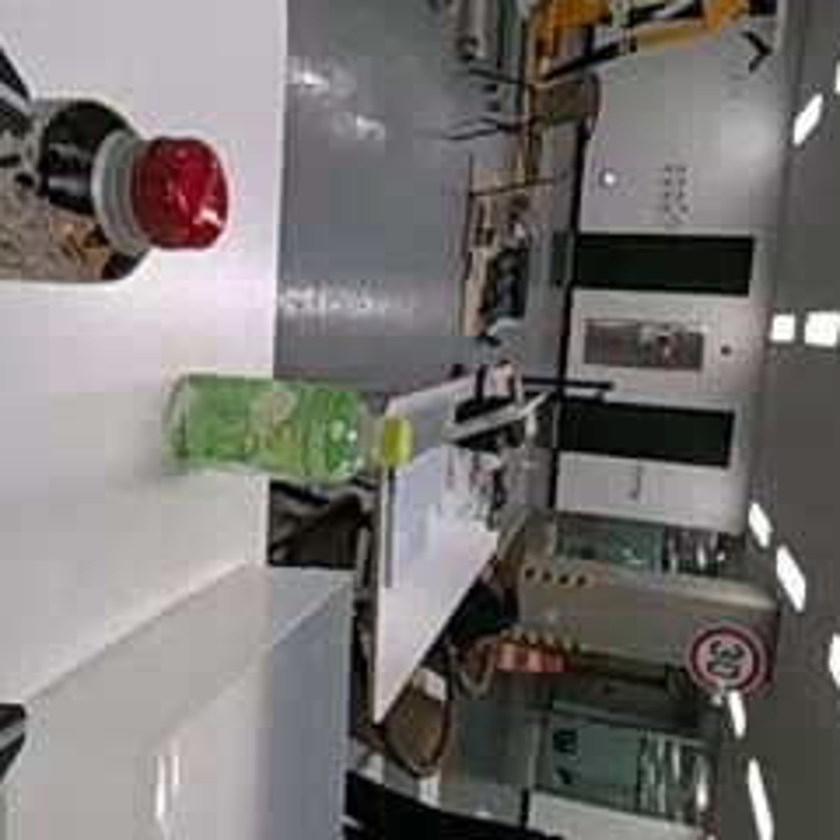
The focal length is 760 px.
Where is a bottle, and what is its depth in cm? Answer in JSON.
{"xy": [47, 204], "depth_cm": 24.7}
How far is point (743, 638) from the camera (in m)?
4.663
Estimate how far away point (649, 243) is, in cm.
899.2
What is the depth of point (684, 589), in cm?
745.5
